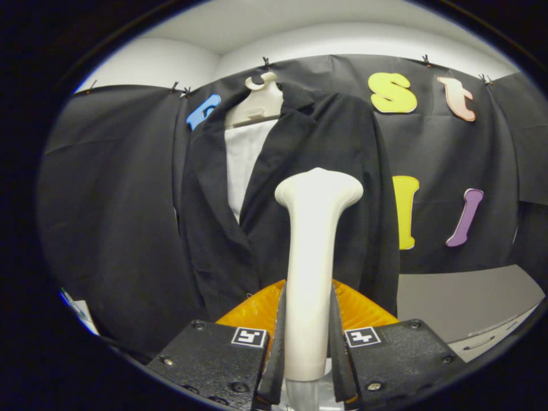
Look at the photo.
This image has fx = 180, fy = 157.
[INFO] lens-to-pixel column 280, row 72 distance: 671 millimeters.
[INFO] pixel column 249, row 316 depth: 86 millimeters.
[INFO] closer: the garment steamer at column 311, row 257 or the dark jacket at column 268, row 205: The garment steamer.
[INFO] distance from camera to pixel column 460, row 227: 432 millimeters.
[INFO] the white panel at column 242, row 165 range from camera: 302 millimeters.
